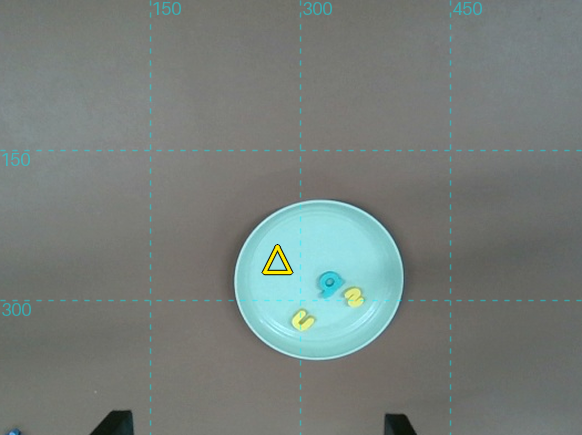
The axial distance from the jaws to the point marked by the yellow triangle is 36 cm.
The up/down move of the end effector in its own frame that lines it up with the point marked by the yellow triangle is 3 cm up.
